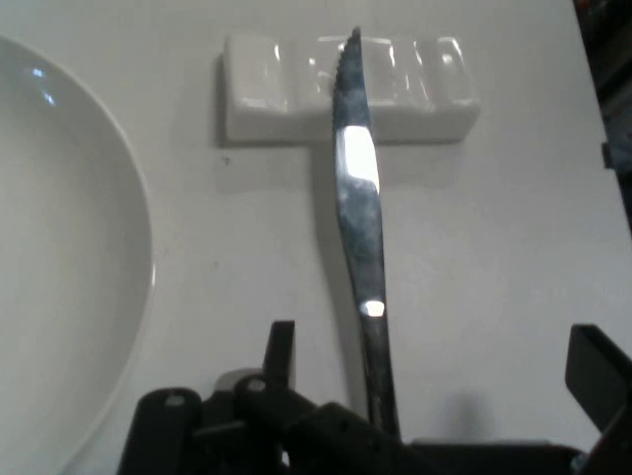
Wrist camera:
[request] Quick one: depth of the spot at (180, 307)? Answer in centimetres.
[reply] That's 22.9 centimetres.
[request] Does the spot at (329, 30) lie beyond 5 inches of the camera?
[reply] Yes
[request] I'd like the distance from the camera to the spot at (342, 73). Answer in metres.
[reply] That's 0.249 metres.
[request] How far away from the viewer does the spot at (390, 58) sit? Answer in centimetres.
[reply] Approximately 25.9 centimetres.
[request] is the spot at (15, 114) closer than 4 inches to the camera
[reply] No
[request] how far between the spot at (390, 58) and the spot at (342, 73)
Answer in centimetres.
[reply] Around 2.4 centimetres, point to point.
